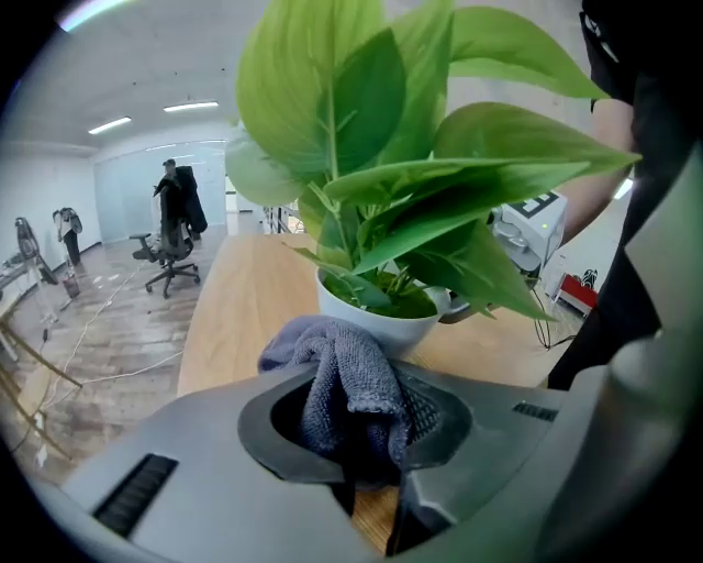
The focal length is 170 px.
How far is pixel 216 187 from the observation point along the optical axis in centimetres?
326.9

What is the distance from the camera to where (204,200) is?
318.7 centimetres

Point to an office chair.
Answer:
(165, 254)

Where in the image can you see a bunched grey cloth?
[349,378]

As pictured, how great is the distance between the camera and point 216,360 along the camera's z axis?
148mm

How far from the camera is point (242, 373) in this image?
0.478 feet

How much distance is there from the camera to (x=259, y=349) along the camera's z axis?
178 millimetres

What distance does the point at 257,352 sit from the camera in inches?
6.84

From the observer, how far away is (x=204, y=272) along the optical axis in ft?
5.48

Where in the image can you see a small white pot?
[378, 318]
